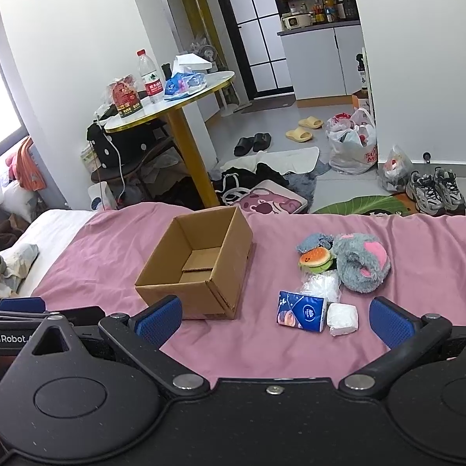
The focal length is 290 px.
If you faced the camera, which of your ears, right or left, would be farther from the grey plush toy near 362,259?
right

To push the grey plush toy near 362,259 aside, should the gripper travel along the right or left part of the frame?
right

